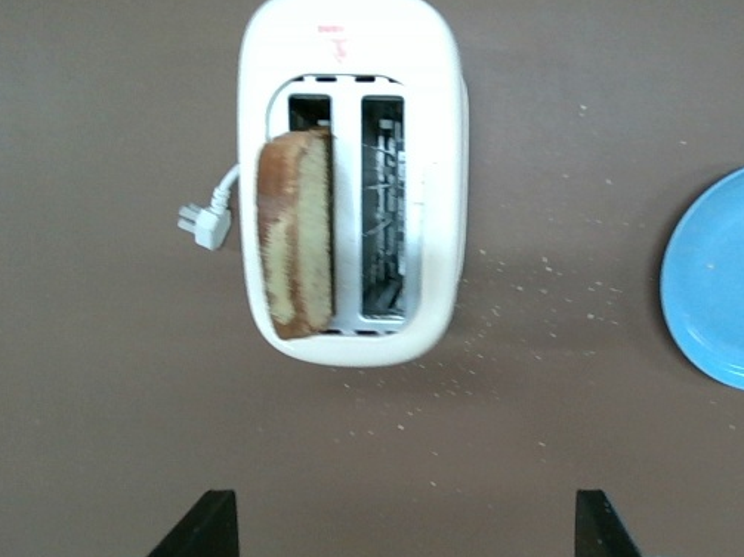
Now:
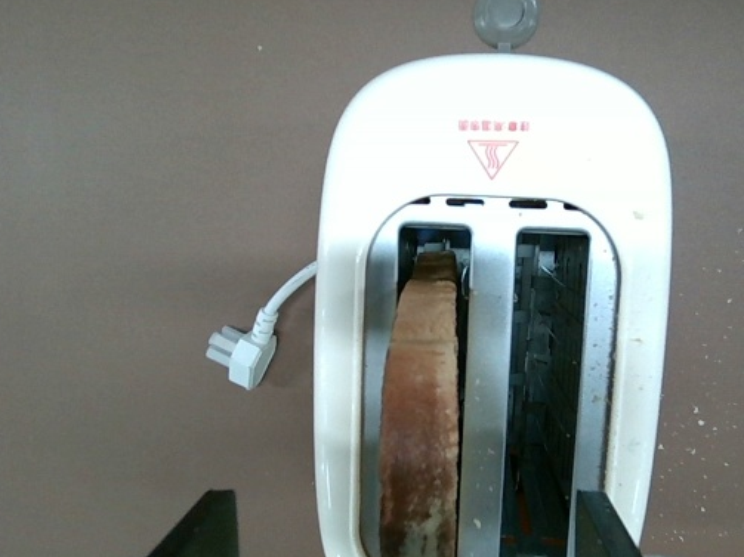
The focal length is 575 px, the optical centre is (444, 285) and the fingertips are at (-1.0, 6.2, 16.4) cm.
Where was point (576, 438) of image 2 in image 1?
[405, 231]
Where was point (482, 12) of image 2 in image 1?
out of view
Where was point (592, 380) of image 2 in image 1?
[411, 192]
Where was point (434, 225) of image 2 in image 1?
[309, 96]
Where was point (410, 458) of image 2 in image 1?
[268, 191]
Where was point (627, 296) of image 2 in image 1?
[427, 135]
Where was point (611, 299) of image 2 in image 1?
[418, 139]
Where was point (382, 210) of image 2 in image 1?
[275, 84]
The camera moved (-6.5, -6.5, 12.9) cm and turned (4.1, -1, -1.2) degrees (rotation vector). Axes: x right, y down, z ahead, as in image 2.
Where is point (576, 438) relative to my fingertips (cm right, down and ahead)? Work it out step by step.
Match in image 1: (405, 231)
Lens distortion: small
Without the rotation = (405, 231) rotated by (-4.1, 1, 1.2) degrees = (416, 272)
Parallax in y = 272 - 438 = -166 px
Pixels from centre = 272 - 285 = -13 px
Depth = (focal length * move down - pixels from centre * move ahead) / parallax = (575 * (-6.5) - (-13) * 12.9) / (-166) = (-3737.5 - (-167.7)) / (-166) = -3569.8 / (-166) = 21.5 cm
Right of the camera = (x - centre x) * depth / focal length = (576 - 444) * 21.5 / 575 = 4.9 cm
Down from the camera = (y - centre y) * depth / focal length = (438 - 285) * 21.5 / 575 = 5.7 cm
Offset = (right, down, depth) - fingertips = (4.9, 5.7, 21.5) - (-1.0, 6.2, 16.4) = (5.9, -0.5, 5.1) cm
Between the fingers? no
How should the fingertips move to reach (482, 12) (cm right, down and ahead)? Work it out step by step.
Match in image 1: out of view, so can't triangulate
Depth ~ 20.5 cm
Right of the camera = (x - centre x) * depth / focal length = (482 - 444) * 20.5 / 575 = 1.4 cm
Down from the camera = (y - centre y) * depth / focal length = (12 - 285) * 20.5 / 575 = -9.7 cm
Offset = (right, down, depth) - fingertips = (1.4, -9.7, 20.5) - (-1.0, 6.2, 16.4) = (2.4, -15.9, 4.1) cm
Between the fingers? no
